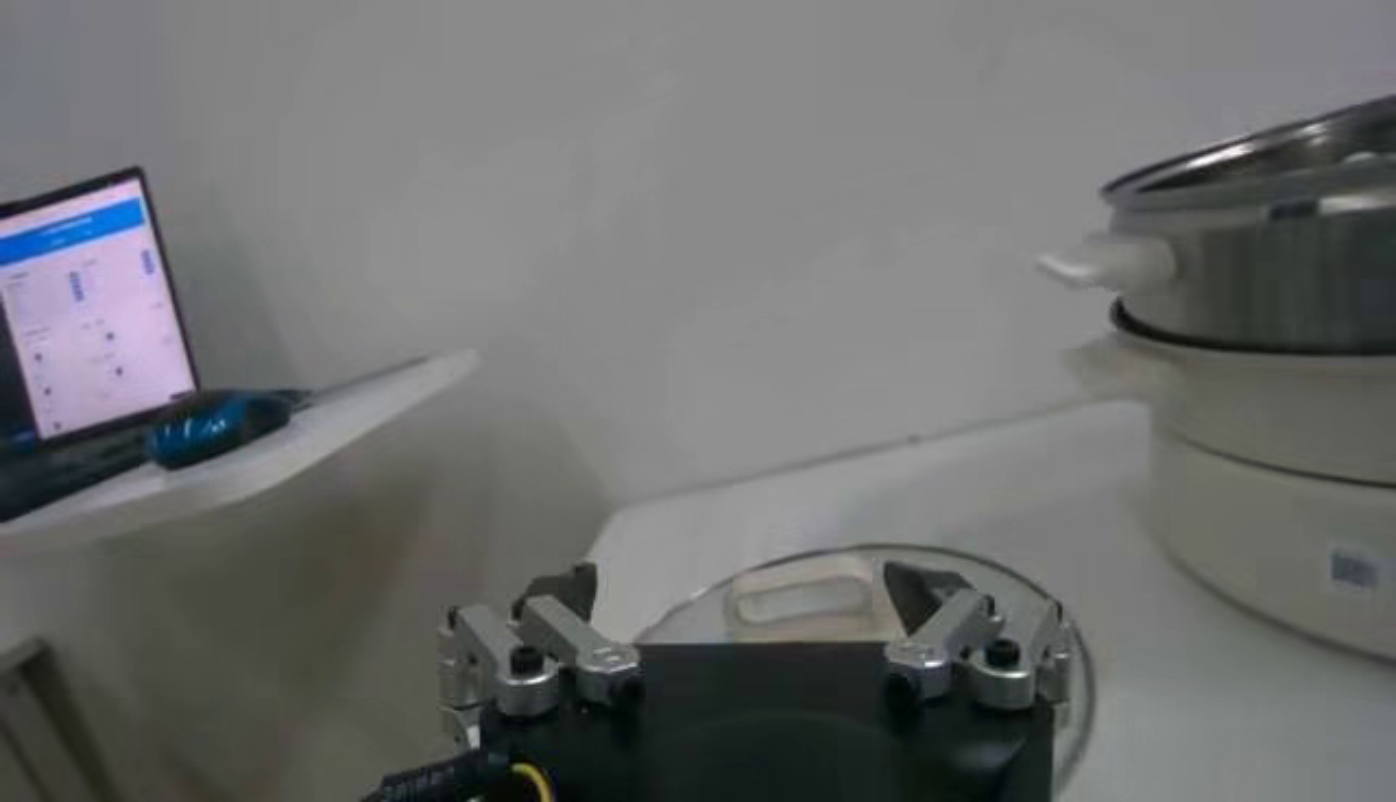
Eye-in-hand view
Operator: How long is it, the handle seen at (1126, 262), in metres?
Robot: around 0.066 metres
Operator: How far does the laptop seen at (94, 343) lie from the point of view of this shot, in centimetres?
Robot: It's 71.4 centimetres away.
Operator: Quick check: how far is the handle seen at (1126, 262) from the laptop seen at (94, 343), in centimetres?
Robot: About 89.8 centimetres.
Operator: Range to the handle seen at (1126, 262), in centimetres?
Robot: The camera is 34.1 centimetres from the handle seen at (1126, 262).
